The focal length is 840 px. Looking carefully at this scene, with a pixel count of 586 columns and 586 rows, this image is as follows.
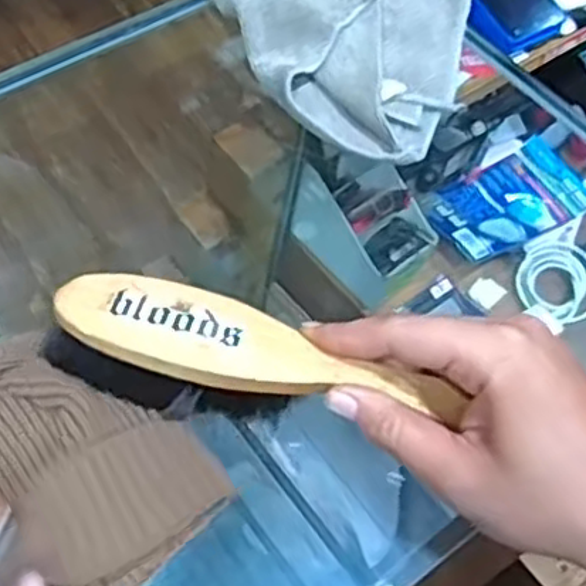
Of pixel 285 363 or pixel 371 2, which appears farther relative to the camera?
pixel 371 2

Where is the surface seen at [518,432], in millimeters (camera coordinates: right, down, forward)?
(93, 57, 360)

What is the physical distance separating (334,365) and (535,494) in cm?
10.6

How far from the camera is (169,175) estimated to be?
6.823 ft

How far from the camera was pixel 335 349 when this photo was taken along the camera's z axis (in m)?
0.405

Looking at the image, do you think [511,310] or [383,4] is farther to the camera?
[511,310]

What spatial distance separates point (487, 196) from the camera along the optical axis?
108.0cm

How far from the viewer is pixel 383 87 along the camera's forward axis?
553 millimetres

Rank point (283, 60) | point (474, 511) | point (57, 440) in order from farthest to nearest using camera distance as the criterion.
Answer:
point (283, 60), point (57, 440), point (474, 511)

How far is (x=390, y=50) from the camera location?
57.6 centimetres

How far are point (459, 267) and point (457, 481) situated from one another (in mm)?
681

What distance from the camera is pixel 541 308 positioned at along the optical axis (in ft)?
3.231

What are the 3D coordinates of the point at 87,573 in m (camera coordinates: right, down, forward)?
(-0.099, 0.134, 0.401)

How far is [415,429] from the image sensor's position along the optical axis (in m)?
0.387

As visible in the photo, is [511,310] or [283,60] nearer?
[283,60]

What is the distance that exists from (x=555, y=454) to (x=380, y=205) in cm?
60.4

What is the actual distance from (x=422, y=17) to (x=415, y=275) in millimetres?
473

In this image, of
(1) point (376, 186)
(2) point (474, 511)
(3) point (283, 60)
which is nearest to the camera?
(2) point (474, 511)

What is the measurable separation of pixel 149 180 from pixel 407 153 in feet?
5.290

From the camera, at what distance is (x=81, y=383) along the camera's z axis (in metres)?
0.421

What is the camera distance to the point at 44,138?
2.191 m

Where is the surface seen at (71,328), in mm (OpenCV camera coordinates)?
(-108, 17, 401)

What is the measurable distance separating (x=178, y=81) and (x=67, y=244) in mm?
486
